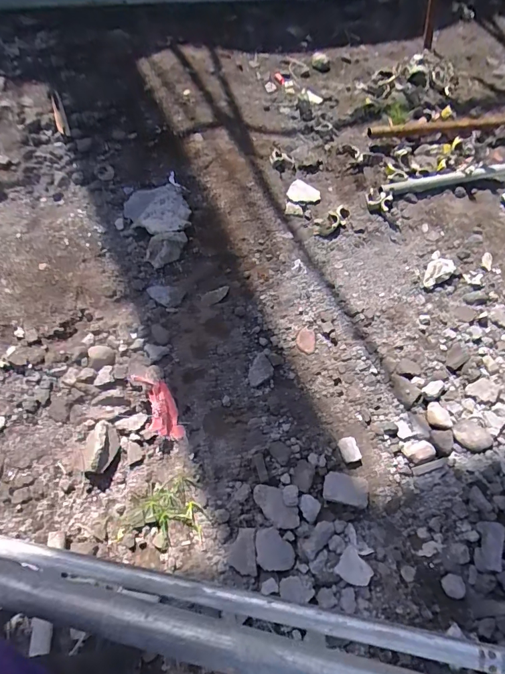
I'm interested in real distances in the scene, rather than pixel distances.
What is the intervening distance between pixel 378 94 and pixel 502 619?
252.0 cm

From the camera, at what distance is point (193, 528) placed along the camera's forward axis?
1.197m

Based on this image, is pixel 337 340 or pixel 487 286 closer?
pixel 337 340

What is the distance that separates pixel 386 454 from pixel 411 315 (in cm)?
53.5

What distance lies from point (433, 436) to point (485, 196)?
4.267 ft

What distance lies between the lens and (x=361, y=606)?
1123 millimetres

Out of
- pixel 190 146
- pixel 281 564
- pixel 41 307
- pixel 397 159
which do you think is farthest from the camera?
pixel 397 159

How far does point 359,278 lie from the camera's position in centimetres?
159.6

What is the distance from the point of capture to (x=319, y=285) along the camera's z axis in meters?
1.559

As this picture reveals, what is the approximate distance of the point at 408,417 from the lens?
131.9 centimetres

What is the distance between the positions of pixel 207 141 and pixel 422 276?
1090 mm

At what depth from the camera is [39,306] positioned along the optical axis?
54.89 inches

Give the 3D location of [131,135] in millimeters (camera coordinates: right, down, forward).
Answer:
(-576, -963, 1963)

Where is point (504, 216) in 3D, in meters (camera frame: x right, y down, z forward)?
(1.134, -0.544, 1.853)

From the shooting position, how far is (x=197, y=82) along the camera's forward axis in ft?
7.597

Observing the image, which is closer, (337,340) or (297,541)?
(297,541)

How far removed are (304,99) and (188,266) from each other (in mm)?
1410

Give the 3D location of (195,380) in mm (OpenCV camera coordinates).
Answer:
(-188, 144, 1353)

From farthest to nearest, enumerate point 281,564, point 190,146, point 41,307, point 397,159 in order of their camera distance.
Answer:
point 397,159 > point 190,146 > point 41,307 > point 281,564

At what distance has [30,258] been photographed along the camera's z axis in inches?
56.75

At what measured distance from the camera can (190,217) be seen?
5.376 ft

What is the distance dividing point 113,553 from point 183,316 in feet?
2.471

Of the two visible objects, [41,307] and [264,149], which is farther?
[264,149]
